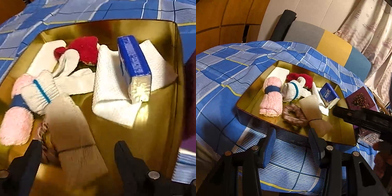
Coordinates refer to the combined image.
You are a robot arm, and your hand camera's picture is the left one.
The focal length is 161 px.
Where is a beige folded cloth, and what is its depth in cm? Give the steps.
Pixel: (76, 137)
Edges: (55, 148), (91, 133)
Size in pixels = √((91 − 55)² + (148 − 133)²) = 39 px
True size ≈ 4.8 cm
Distance from the camera = focal length × true size / size in pixels = 161 × 4.8 / 39 = 19.8 cm
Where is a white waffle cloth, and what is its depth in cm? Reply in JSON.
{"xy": [110, 85], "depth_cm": 20.5}
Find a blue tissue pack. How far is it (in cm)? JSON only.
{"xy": [133, 67], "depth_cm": 16.0}
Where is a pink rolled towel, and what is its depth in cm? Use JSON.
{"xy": [16, 127], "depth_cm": 21.9}
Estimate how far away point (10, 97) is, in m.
0.288
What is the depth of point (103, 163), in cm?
16.8
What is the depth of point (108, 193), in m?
0.150
